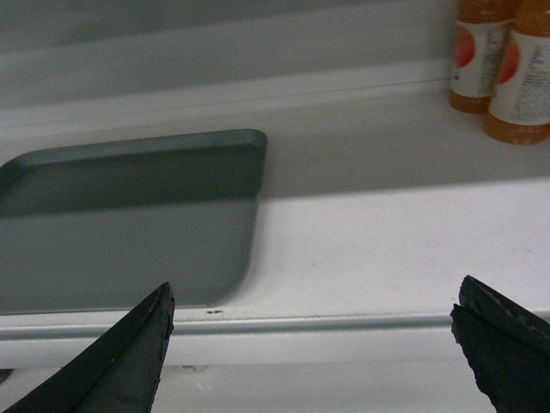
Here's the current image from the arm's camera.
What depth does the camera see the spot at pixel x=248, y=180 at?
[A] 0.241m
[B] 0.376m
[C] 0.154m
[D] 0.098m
[B] 0.376m

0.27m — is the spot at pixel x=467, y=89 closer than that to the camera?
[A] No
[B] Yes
[A] No

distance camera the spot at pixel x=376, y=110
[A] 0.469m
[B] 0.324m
[A] 0.469m

